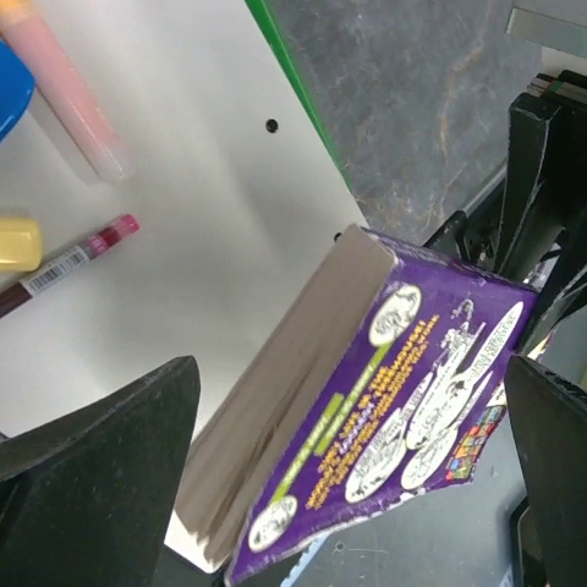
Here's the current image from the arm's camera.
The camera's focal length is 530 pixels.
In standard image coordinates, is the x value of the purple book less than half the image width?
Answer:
no
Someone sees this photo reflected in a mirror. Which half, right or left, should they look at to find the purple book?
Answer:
left
